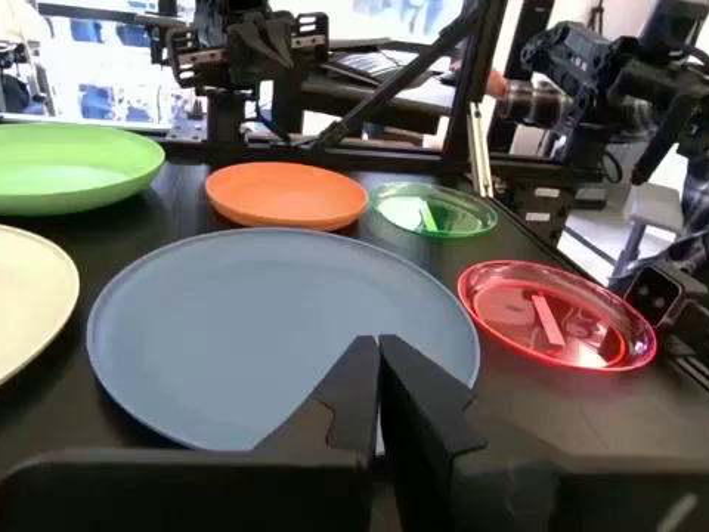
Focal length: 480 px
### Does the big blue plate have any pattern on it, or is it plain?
It's plain, with a smooth, solid blue surface.

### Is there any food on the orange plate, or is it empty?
The orange plate is empty.

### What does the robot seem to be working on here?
It seems to be set up for handling or sorting plates of different colours on a dark table.

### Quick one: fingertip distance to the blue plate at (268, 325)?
24.6 centimetres.

